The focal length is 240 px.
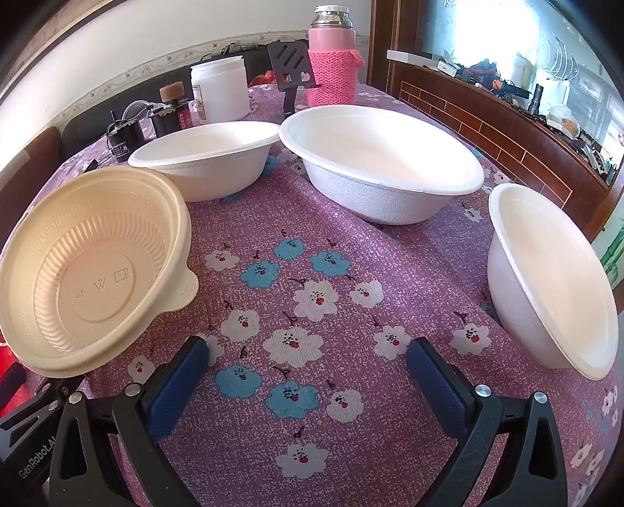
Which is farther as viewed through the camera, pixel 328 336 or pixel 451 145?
pixel 451 145

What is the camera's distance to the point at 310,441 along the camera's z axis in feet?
0.265

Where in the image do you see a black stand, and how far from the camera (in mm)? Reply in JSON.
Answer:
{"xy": [290, 65], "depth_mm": 245}

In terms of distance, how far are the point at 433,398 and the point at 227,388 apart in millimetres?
92

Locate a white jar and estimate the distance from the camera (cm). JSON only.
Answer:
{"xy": [219, 89], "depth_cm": 26.7}

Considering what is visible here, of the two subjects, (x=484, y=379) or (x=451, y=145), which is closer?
(x=484, y=379)

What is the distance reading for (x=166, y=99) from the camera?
23.1 centimetres

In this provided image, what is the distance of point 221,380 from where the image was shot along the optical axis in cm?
9.7

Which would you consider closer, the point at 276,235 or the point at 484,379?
the point at 484,379

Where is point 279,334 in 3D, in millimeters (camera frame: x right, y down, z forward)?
(-16, 40, 114)

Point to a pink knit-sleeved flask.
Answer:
(333, 58)

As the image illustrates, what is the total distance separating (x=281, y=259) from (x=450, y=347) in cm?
11.0

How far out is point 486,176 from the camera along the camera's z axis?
0.705 ft

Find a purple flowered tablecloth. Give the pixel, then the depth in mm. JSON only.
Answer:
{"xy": [312, 273], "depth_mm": 140}

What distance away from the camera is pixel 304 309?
0.124m

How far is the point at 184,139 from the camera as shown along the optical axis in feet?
0.633

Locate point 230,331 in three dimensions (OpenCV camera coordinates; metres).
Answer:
(-0.042, 0.040, 0.114)

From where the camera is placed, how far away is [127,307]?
117mm

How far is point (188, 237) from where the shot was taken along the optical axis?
10.9cm

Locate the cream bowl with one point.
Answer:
[93, 273]

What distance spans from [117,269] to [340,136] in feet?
0.698

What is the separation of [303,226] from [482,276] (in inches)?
5.30
